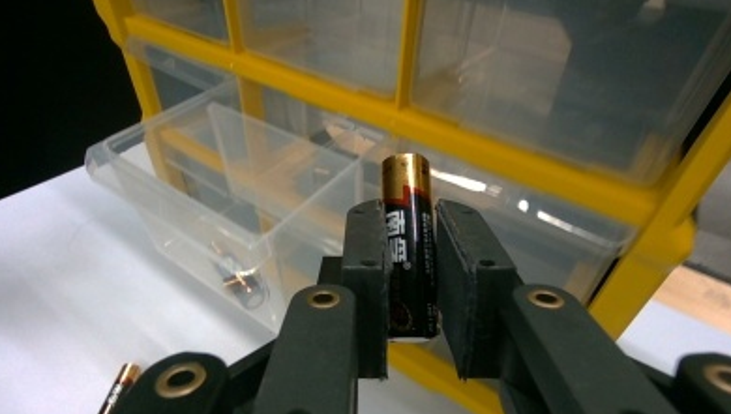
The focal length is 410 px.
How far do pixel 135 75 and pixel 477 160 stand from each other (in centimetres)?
29.9

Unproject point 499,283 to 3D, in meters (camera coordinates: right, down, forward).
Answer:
(0.024, 0.014, 0.073)

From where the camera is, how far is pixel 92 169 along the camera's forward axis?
204mm

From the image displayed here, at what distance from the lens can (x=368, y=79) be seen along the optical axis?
21.4 cm

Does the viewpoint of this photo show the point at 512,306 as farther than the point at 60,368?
No

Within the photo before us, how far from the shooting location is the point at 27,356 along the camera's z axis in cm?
33.0

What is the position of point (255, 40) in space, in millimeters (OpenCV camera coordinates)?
(-67, -102, 249)

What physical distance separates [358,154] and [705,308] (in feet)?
1.326

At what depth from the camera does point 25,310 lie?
36.4cm

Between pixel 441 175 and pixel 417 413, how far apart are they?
7.46 inches

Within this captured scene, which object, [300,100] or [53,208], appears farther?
[53,208]

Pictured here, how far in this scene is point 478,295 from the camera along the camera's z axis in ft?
0.239

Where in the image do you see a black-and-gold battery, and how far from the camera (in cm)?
(409,257), 9.7 cm

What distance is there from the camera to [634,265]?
0.166 metres

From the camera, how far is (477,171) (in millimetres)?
197

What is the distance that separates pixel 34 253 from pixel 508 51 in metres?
0.478

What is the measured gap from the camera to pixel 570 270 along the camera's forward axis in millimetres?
195

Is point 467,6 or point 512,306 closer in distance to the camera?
point 512,306
